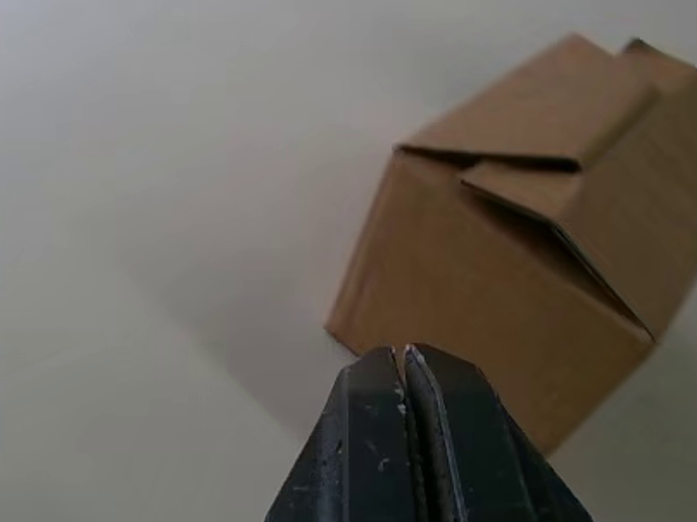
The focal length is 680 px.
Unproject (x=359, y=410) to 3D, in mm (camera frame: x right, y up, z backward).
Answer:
(1, -16, -72)

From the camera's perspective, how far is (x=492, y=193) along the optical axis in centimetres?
14.8

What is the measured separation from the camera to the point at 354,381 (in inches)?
3.13

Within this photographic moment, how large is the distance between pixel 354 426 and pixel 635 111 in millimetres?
137

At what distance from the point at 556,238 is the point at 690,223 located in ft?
0.13

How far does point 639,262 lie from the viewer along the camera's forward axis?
0.15m

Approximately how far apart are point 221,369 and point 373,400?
0.331 ft

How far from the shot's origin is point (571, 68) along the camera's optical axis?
0.659 feet

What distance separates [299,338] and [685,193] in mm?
104

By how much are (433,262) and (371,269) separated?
0.058ft

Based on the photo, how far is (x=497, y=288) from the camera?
0.15 metres

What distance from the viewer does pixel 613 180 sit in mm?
155

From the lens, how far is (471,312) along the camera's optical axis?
15.7cm

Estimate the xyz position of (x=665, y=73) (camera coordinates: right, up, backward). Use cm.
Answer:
(8.9, 5.3, -19.6)

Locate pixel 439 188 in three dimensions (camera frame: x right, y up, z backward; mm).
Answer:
(20, 16, -151)

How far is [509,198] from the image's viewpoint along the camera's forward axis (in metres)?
0.15

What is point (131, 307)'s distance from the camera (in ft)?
0.57
